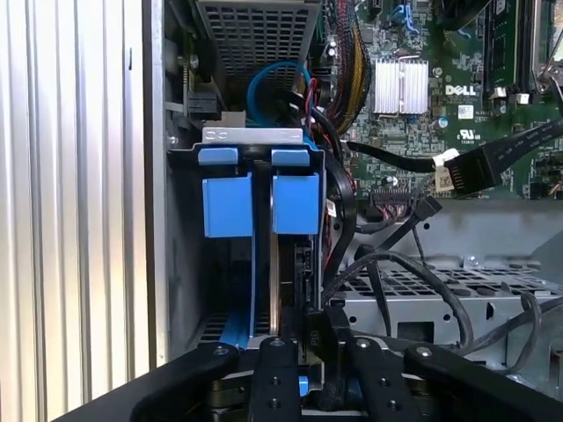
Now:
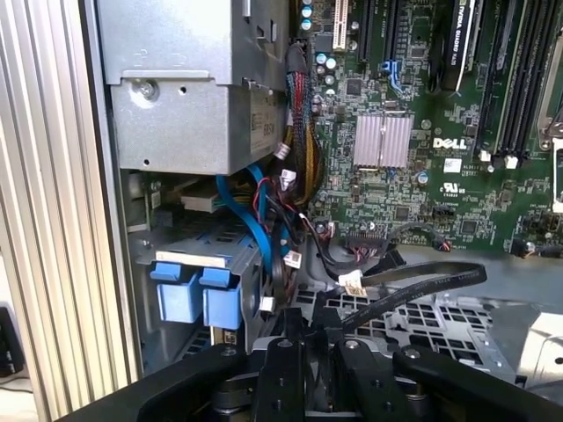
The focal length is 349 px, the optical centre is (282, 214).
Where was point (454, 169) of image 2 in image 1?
[467, 115]
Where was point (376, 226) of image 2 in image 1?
[399, 181]
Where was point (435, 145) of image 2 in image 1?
[448, 92]
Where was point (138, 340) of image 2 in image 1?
[168, 271]
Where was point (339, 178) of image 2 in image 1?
[357, 130]
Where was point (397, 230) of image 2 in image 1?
[420, 184]
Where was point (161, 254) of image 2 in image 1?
[210, 134]
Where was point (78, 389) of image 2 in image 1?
out of view
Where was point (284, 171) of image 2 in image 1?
hidden
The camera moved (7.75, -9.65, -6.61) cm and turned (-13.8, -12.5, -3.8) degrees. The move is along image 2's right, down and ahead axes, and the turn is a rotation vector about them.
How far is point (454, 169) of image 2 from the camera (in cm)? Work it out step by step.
In image 1: (467, 115)
Lens distortion: small
Without the rotation = (467, 115) rotated by (13.8, 12.5, 3.8) degrees = (622, 7)
Disparity in x = 622 - 454 = 168 px
Pixels from centre = 622 - 282 = 340 px
Depth = (focal length * move right - pixels from centre * move ahead) / disparity = (349 * 7.75 - 340 * (-6.61)) / 168 = (2704.75 - (-2247.4)) / 168 = 4952.15 / 168 = 29.5 cm
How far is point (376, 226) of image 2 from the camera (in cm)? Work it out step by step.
In image 1: (399, 181)
Lens distortion: small
Without the rotation = (399, 181) rotated by (13.8, 12.5, 3.8) degrees = (507, 96)
Disparity in x = 507 - 376 = 131 px
Pixels from centre = 507 - 282 = 225 px
Depth = (focal length * move right - pixels from centre * move ahead) / disparity = (349 * 7.75 - 225 * (-6.61)) / 131 = (2704.75 - (-1487.25)) / 131 = 4192 / 131 = 32.0 cm
